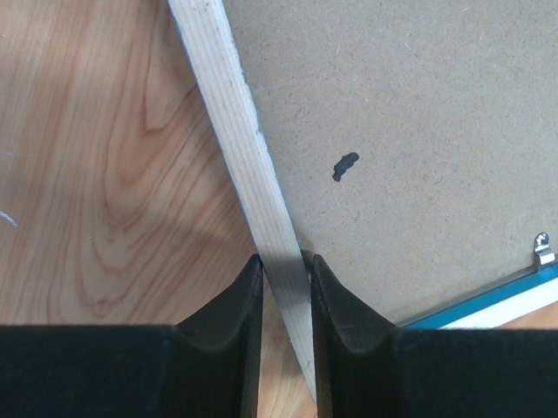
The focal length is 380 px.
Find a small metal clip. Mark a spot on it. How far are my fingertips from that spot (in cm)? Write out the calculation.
Where the fingertips would meet: at (289, 259), depth: about 14.9 cm
Small metal clip: at (545, 254), depth: about 17.8 cm
Ahead = object depth - fingertip depth = 17.8 - 14.9 = 2.9 cm
Right of the fingertips: about 12.2 cm
Down from the fingertips: about 0.1 cm
Total distance = sqrt(ahead^2 + right^2 + down^2) = sqrt(2.9^2 + 12.2^2 + 0.1^2) = 12.5 cm
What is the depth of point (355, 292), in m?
0.164
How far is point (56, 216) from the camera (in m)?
0.132
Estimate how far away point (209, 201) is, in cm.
14.4
